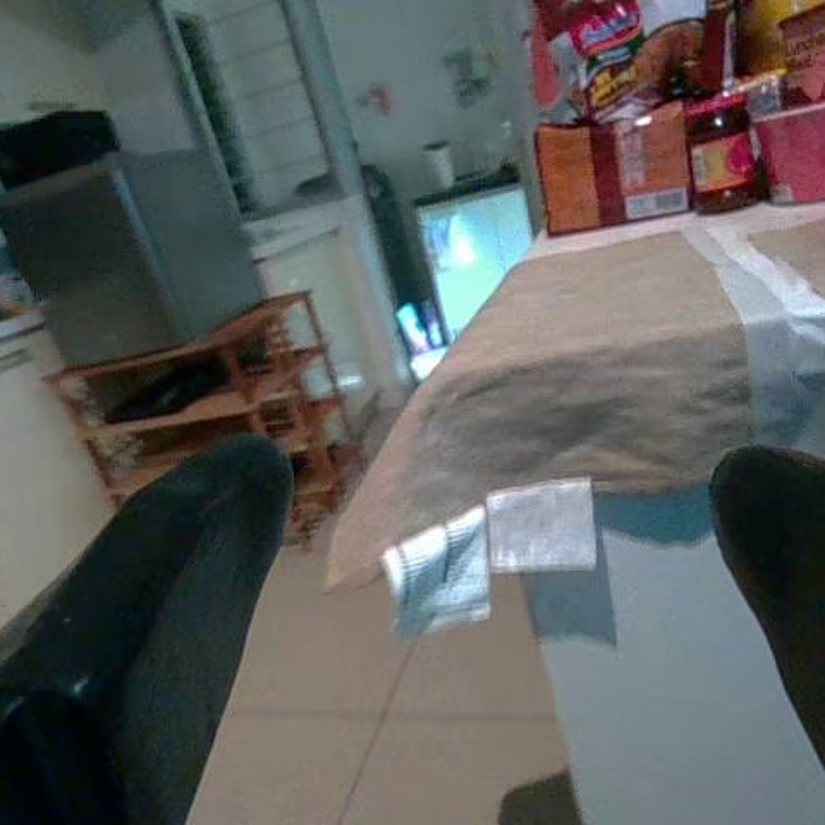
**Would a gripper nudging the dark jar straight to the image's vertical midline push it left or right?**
Left

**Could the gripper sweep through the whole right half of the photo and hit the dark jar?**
Yes

